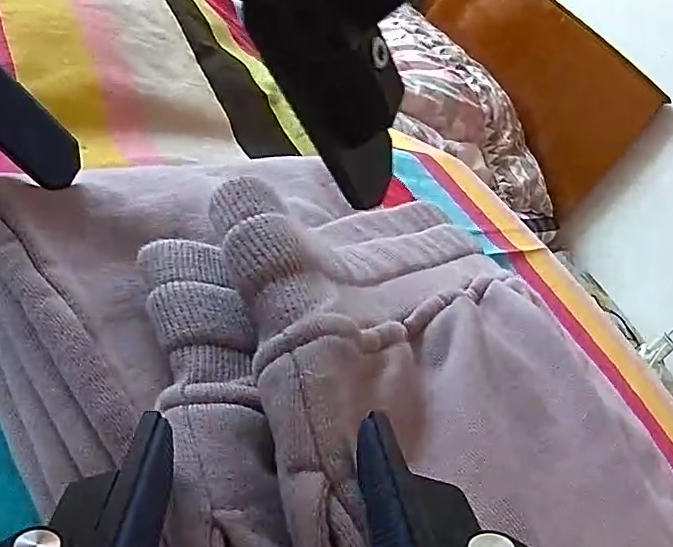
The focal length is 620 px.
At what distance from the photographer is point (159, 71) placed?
1.032 ft

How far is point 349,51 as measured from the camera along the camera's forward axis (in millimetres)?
90

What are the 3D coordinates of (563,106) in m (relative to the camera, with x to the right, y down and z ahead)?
(0.610, -0.438, 1.523)

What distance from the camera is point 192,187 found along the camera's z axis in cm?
20.3

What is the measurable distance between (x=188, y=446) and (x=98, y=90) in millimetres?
204

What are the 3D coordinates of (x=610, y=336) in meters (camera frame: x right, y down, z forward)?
(0.245, 0.055, 0.511)

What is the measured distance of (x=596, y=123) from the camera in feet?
4.867

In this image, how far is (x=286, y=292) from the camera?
6.01 inches

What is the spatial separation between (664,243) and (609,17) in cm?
61.8

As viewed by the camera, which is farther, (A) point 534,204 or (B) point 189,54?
(A) point 534,204

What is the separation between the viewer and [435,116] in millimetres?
1242

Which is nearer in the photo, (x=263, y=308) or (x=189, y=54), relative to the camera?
(x=263, y=308)

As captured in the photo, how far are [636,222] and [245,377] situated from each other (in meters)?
1.600

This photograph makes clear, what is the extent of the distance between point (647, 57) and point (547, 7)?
0.302 metres

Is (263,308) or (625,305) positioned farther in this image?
(625,305)

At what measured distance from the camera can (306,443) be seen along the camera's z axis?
0.414ft

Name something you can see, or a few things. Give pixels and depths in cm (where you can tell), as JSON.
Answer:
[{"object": "cuffs", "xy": [220, 299], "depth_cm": 15.6}, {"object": "pants", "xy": [461, 358]}]

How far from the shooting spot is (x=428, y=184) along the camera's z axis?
49.0 centimetres
